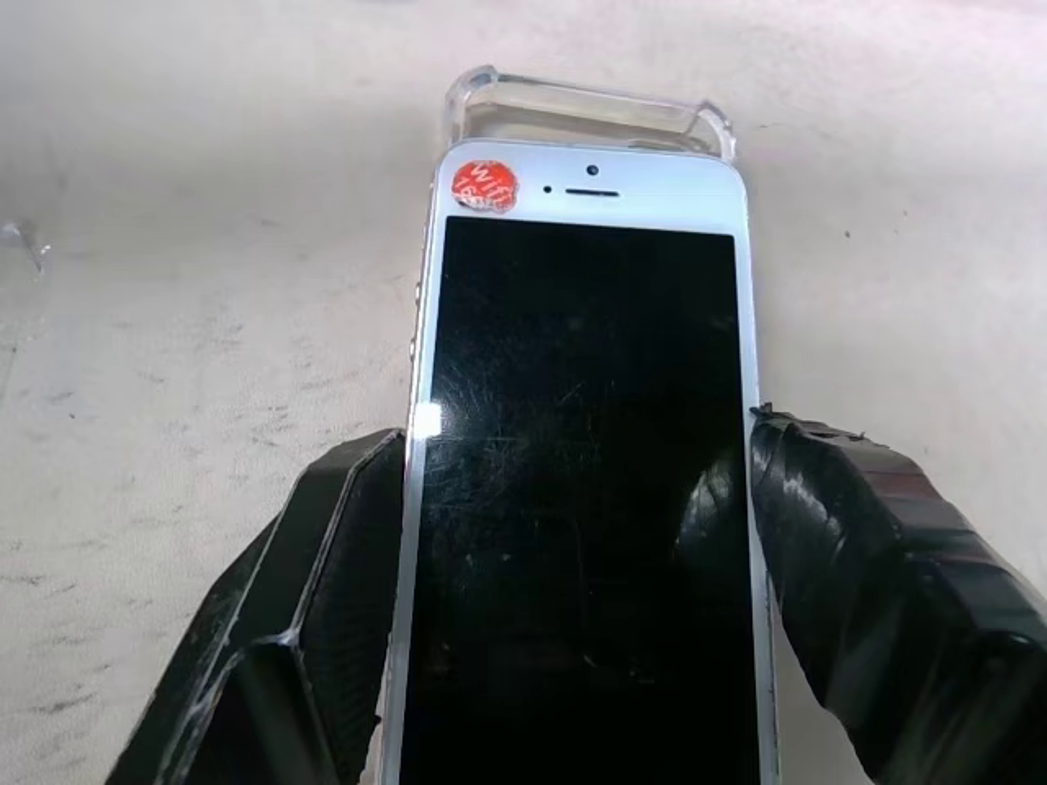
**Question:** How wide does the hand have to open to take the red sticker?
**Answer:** roughly 1.1 cm

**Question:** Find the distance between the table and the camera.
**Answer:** roughly 11.4 cm

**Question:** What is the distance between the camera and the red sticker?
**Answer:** roughly 11.1 cm

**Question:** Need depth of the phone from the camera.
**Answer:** roughly 9.7 cm

